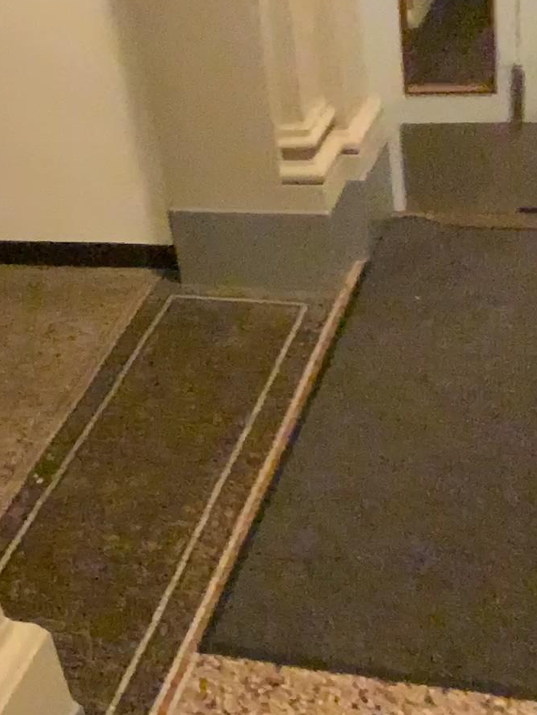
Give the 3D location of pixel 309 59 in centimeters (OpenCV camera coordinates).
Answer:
(12, -91, 395)

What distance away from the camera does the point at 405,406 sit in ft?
11.5

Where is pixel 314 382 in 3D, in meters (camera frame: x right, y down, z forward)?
(0.13, 0.07, 3.66)

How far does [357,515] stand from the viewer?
315 centimetres

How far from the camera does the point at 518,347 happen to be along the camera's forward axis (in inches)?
144

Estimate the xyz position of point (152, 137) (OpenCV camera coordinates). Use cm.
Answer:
(-37, -70, 407)

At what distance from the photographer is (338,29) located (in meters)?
3.93

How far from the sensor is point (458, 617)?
281cm

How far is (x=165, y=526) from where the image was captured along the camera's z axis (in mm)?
3204

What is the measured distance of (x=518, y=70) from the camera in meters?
4.05

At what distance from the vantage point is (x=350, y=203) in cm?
405

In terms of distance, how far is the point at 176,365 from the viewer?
384 cm
